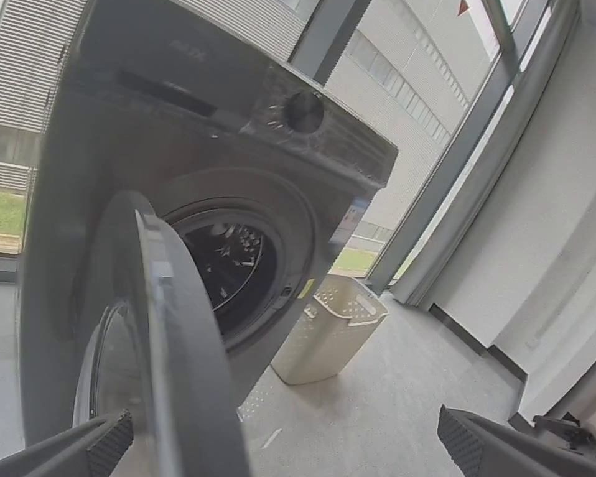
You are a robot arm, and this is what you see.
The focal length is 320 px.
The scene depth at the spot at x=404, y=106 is 1.6 m.
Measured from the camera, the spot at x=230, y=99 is 0.4 m away.
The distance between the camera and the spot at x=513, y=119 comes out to 2.0 m.
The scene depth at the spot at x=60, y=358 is 0.4 m.
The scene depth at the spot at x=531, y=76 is 1.9 m.
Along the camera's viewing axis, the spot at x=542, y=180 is 2.1 m out.
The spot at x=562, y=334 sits 2.2 m from the camera.
